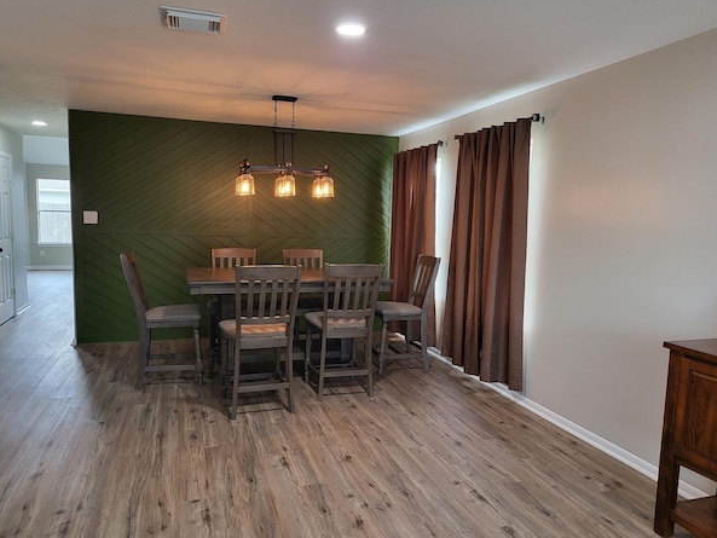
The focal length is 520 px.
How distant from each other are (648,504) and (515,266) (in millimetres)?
1811

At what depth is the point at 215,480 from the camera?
2697 mm

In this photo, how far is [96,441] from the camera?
10.2 ft

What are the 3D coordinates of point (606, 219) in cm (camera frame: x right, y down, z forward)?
(154, -31, 320)

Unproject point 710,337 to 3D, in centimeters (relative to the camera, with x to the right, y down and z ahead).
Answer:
(176, 34, 257)

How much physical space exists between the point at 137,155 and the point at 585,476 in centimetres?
502

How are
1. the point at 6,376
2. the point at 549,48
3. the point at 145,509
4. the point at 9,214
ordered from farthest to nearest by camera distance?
the point at 9,214, the point at 6,376, the point at 549,48, the point at 145,509

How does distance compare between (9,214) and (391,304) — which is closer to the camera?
(391,304)

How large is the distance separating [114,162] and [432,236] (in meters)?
3.39

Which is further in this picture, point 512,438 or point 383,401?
point 383,401

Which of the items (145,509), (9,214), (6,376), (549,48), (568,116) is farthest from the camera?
(9,214)

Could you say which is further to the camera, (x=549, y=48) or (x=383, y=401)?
(x=383, y=401)

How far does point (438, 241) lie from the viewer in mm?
5301

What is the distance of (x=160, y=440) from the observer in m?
3.15

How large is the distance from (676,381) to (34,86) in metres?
4.83

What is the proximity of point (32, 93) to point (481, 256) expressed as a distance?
13.4ft

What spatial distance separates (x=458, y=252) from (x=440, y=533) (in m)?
2.74

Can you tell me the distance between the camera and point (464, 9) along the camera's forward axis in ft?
7.85

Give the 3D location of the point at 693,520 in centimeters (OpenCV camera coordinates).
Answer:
(142, 107, 218)

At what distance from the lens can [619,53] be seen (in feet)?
9.75

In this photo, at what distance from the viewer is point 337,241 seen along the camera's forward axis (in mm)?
6264

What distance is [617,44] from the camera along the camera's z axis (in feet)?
9.22

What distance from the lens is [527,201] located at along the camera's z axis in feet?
12.6
